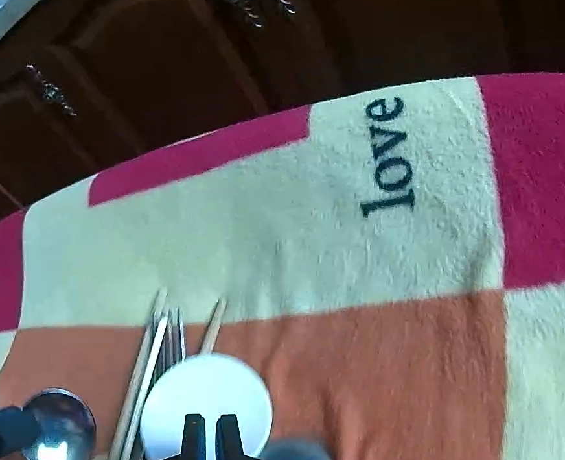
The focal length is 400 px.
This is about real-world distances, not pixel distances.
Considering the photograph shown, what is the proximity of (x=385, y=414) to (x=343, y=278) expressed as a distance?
6.1cm

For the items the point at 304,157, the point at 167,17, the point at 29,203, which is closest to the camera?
the point at 304,157

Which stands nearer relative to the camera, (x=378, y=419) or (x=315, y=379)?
(x=378, y=419)

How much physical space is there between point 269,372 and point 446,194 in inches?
4.22

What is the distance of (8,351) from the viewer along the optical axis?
0.260 m

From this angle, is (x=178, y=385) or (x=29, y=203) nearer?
(x=178, y=385)

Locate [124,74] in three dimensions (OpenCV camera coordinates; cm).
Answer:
(-24.9, -27.7, 61.1)

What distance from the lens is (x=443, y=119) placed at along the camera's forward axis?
0.164m

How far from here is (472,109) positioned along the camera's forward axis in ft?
0.523

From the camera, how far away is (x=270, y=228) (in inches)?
7.63

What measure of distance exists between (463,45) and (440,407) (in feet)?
1.730

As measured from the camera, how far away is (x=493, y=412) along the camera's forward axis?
0.117 meters

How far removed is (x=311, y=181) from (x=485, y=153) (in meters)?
0.082

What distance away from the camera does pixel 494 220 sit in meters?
0.149

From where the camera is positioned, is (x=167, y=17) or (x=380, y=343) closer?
(x=380, y=343)

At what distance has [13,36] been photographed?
0.544 meters

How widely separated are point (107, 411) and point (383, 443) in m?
0.142

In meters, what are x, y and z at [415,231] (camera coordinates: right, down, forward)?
(0.056, -0.001, 0.163)

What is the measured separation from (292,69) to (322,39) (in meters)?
0.071

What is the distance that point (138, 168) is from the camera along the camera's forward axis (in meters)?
0.240

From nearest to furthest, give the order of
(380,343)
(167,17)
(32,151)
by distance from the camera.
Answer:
(380,343), (167,17), (32,151)

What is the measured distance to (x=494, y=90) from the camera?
0.513ft

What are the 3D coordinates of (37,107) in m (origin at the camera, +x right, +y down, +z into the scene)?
(-0.461, -0.274, 0.667)
